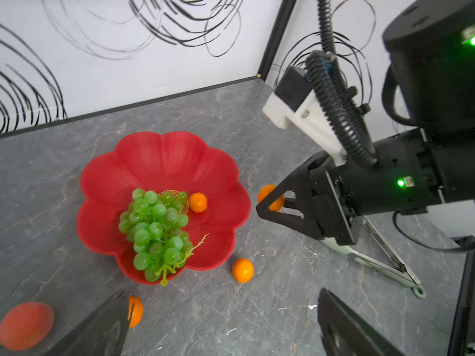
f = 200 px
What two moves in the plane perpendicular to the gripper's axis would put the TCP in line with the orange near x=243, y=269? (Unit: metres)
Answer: Right by 0.030 m, then down by 0.150 m.
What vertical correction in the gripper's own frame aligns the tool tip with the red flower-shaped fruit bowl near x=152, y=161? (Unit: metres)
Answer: Down by 0.047 m.
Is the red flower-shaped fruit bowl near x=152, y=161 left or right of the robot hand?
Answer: Left.
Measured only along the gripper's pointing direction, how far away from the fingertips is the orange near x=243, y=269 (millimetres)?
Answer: 150 mm.
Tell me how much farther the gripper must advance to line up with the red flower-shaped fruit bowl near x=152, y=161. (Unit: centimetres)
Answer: 29.5 cm.
